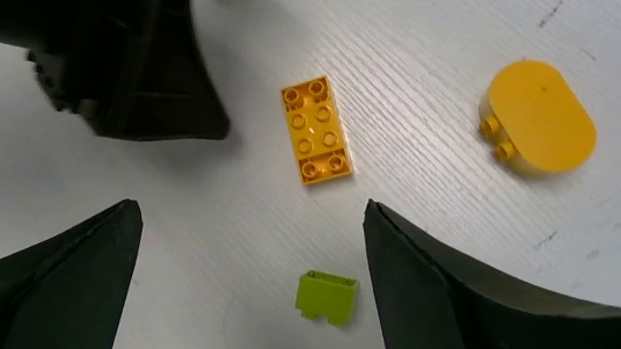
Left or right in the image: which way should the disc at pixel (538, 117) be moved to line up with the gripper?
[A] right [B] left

[B] left

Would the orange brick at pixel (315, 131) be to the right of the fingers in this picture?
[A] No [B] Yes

[B] Yes

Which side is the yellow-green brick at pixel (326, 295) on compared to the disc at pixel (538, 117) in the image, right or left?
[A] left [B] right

[A] left

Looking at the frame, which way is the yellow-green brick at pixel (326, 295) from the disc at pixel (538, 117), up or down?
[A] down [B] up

[A] down

